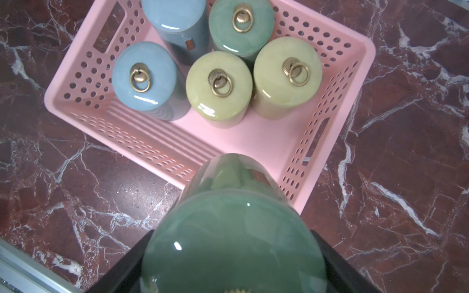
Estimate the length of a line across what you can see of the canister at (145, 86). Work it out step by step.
Real span: about 7.7 cm
Edge pixels: (122, 102), (177, 67)
Apparent span = sqrt((177 - 122)^2 + (102 - 67)^2) = 65 px
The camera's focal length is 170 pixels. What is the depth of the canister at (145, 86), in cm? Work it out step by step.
Depth = focal length * real span / apparent span = 170 * 7.7 / 65 = 20.1 cm
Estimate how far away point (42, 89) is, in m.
0.29
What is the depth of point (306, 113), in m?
0.28
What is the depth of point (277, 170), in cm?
27.4
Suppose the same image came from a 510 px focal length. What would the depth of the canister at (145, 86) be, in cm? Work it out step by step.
Depth = focal length * real span / apparent span = 510 * 7.7 / 65 = 60.4 cm
